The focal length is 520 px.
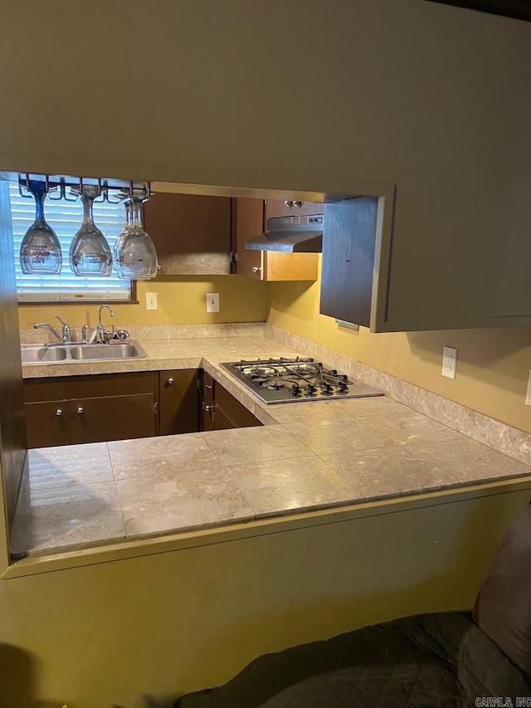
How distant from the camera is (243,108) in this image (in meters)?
1.13

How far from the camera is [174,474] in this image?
1488 millimetres

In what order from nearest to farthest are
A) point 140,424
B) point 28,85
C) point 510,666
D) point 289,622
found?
point 28,85 < point 510,666 < point 289,622 < point 140,424

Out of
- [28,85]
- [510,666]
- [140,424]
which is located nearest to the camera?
[28,85]

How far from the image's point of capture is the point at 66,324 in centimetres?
321

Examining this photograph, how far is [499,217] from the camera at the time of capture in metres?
1.42

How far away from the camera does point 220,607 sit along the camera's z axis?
1333mm

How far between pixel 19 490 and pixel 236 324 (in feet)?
8.00

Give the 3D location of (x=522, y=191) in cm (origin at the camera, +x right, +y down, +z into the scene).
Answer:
(70, -44, 142)

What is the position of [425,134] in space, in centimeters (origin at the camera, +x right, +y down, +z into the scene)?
(40, -55, 130)

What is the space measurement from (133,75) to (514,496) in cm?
150

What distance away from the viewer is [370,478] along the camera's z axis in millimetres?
1512

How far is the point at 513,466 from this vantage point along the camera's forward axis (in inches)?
64.1

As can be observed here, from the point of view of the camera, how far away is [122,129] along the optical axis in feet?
3.45

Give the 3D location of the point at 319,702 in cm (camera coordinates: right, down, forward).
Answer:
(12, 77, 115)

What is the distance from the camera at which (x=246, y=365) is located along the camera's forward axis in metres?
2.72

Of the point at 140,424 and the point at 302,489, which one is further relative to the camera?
the point at 140,424

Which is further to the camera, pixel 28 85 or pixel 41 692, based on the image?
pixel 41 692

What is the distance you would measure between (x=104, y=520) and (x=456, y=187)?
1.21m

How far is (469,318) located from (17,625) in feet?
4.45

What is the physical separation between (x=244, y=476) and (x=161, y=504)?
0.26 metres

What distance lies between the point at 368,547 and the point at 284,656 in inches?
13.9

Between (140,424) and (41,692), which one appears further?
(140,424)
